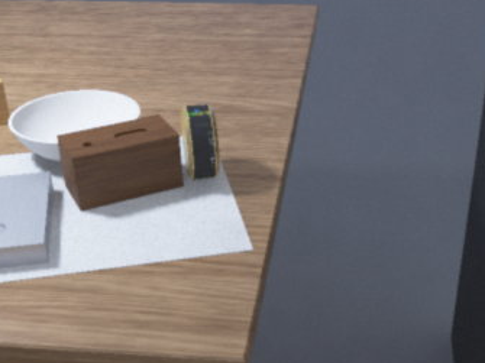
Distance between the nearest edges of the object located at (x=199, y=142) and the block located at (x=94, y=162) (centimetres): 0.7 centimeters
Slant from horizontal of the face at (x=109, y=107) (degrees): 58°
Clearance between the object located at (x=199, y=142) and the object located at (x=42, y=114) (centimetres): 6.1 centimeters
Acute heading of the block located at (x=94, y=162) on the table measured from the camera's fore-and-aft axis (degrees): 66°
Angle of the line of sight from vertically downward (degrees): 62°
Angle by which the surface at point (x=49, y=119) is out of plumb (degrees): 40°
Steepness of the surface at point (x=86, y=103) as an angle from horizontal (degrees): 61°
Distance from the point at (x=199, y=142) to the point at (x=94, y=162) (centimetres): 11.6 centimeters
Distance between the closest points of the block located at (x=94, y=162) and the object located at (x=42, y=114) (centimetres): 0.8 centimeters
